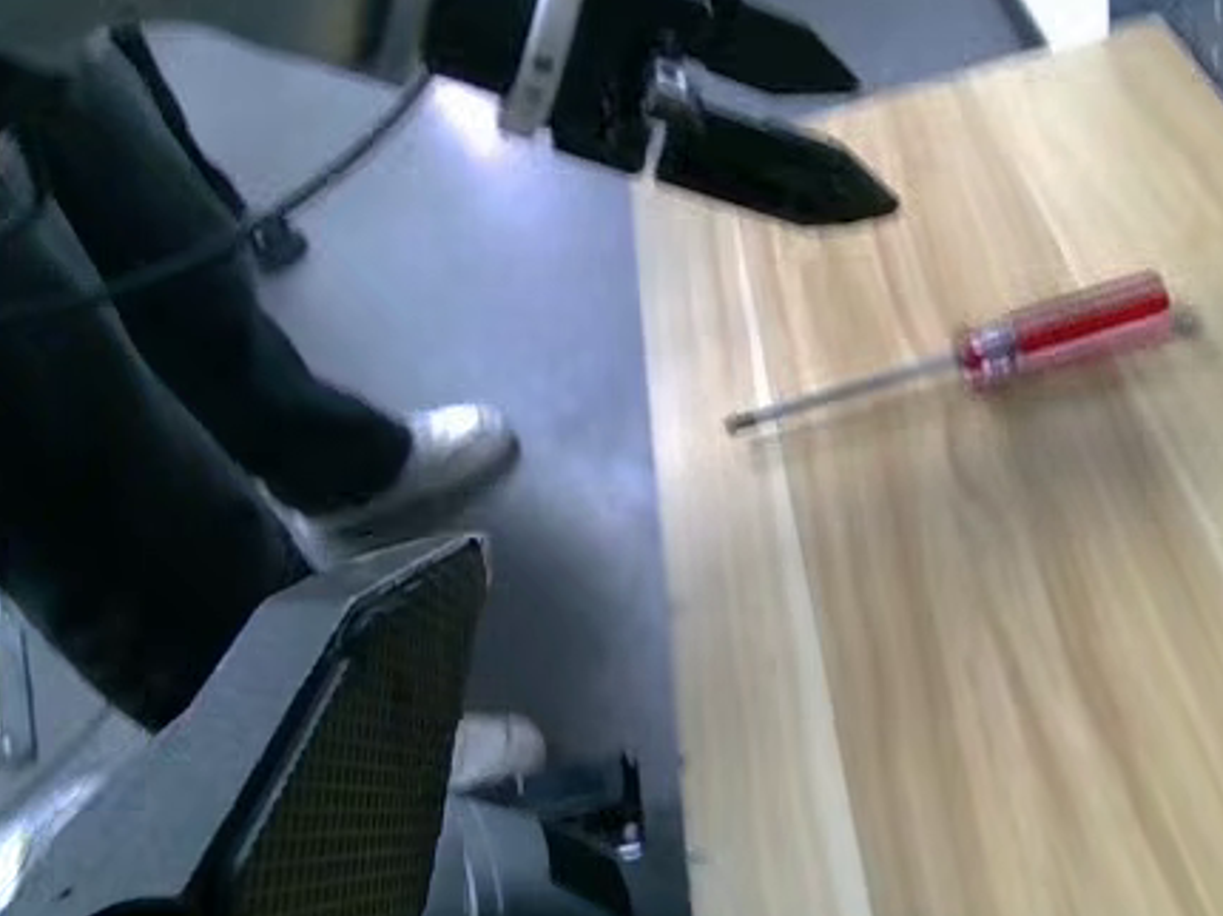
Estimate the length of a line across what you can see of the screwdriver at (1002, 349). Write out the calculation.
Real size ≈ 18.1 cm
Edge pixels: (734, 433), (1169, 298)
Size in the image = √((1169 − 734)² + (433 − 298)²) = 455 px
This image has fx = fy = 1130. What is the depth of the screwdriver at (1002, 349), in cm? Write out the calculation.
Distance = focal length × real size ÷ size in the image = 1130 × 18.1 ÷ 455 = 45.0 cm
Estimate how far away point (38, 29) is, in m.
0.287
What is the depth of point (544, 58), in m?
0.308
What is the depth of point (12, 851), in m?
0.387
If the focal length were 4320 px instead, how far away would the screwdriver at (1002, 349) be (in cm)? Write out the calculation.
Distance = focal length × real size ÷ size in the image = 4320 × 18.1 ÷ 455 = 171.9 cm
